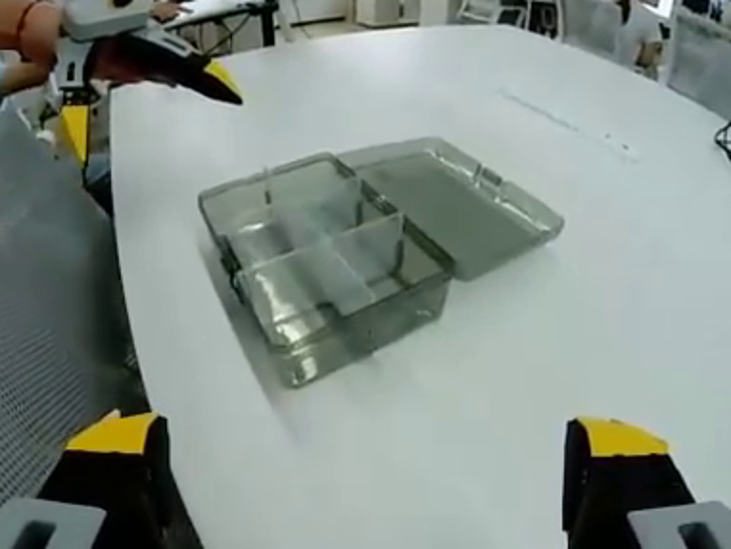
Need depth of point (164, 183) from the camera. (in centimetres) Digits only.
38

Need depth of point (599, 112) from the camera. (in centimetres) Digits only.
54

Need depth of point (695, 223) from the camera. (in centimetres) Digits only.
33

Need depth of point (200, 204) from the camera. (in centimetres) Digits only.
27

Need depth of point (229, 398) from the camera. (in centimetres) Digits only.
22

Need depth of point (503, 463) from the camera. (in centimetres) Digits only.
19

